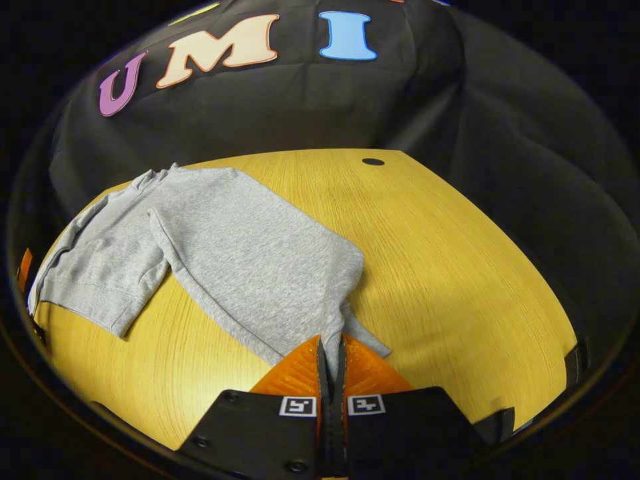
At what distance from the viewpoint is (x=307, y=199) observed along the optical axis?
1.107 feet

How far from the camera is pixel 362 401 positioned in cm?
5.8

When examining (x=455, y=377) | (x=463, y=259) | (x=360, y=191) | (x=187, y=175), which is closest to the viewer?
(x=455, y=377)

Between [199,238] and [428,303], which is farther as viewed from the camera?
[199,238]

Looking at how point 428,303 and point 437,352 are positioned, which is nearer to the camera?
point 437,352

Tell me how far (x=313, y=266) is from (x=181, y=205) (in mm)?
265

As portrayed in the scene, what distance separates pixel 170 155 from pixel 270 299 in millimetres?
701

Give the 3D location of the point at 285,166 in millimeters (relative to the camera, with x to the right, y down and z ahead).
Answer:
(-83, -198, 479)

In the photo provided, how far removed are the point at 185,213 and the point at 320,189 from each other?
0.234 m

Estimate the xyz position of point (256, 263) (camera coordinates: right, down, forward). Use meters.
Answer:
(-0.068, 0.028, 0.219)

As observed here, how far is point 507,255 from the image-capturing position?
22.3 cm

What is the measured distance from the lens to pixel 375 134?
59.5 centimetres

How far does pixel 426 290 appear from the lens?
18.8 centimetres

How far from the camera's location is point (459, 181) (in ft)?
2.094

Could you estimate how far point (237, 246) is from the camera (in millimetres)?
240

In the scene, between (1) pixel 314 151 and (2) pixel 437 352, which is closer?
(2) pixel 437 352

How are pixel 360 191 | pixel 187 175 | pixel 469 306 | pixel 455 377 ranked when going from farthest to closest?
pixel 187 175, pixel 360 191, pixel 469 306, pixel 455 377

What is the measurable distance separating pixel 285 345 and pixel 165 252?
0.626ft

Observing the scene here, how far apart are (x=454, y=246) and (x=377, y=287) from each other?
0.136 meters

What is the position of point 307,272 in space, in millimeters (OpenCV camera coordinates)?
(-12, 36, 210)

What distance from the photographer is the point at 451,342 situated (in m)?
0.139

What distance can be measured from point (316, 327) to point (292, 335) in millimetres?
21

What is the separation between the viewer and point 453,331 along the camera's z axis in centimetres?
14.8
